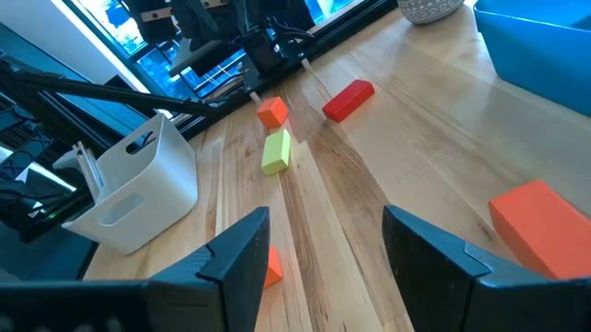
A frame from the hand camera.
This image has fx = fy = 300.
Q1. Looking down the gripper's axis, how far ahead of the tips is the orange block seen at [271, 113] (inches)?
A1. 12.0

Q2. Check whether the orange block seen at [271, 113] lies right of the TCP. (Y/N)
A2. N.

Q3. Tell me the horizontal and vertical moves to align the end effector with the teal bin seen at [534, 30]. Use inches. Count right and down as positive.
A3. [+5.7, -2.8]

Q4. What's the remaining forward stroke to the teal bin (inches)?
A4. 4.8

